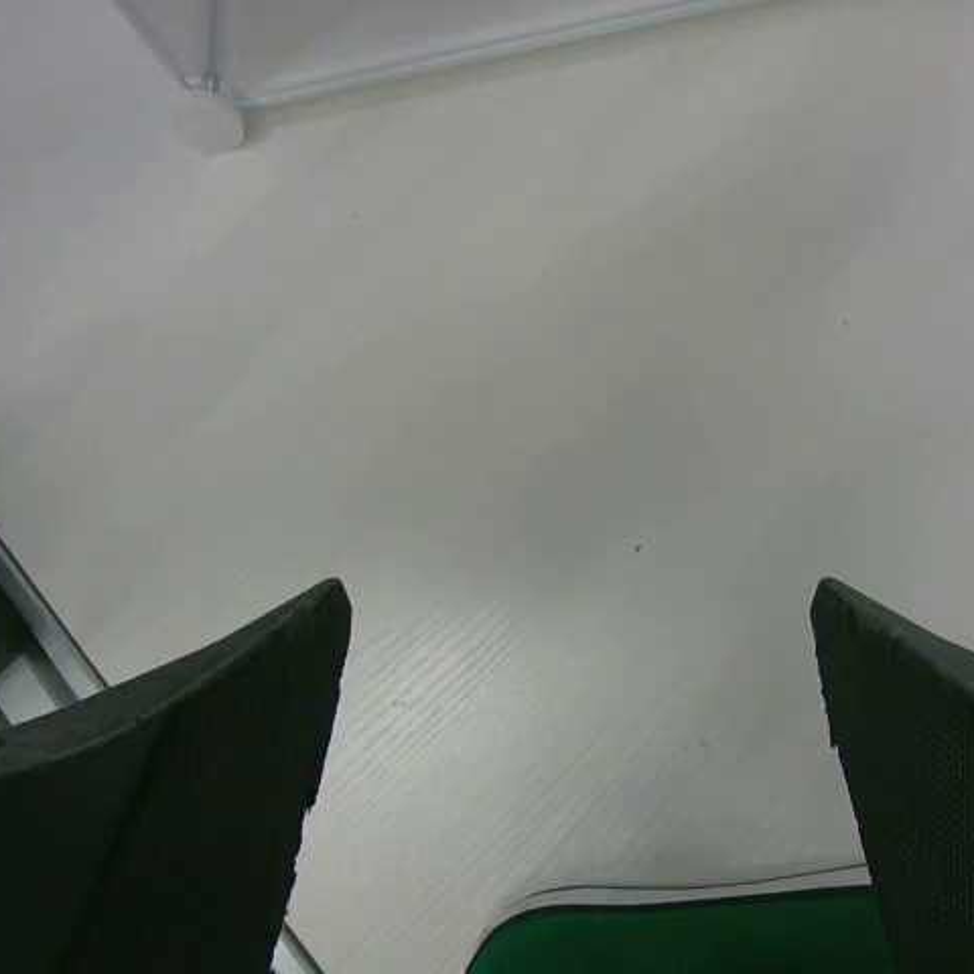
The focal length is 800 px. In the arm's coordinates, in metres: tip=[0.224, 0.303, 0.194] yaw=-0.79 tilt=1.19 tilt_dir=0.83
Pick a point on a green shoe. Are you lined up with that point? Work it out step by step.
Green shoe: at (796, 924)
Where the gripper would land if it went straight down: (640, 681)
Gap right in the image ≈ 0.051 m
Gap up in the image ≈ -0.083 m
Image right, in the arm's axes = (cos(yaw), sin(yaw)) = (cos(-0.79), sin(-0.79)) = (0.704, -0.710)
Image up, in the arm's axes = (-sin(yaw), cos(yaw)) = (0.710, 0.704)
Move = gap right × image right + gap up × image up = 0.051 × (0.704, -0.710) + (-0.083) × (0.710, 0.704) = (-0.023, -0.095) m
New position = tip + move = (0.224, 0.303) + (-0.023, -0.095) = (0.201, 0.208) m
Length of the move = √((-0.023)² + (-0.095)²) = 0.098 m
Lined up (within 0.02 m)? 0.098 ≥ 0.02, so no
